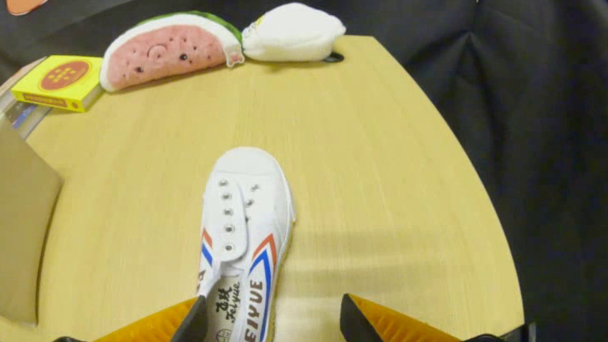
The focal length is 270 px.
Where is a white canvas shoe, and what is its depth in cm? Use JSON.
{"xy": [248, 208], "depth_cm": 22.3}
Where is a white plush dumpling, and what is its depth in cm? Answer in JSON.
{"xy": [293, 34], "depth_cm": 39.5}
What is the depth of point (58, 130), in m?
0.417
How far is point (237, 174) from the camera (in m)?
0.248
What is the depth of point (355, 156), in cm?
30.3
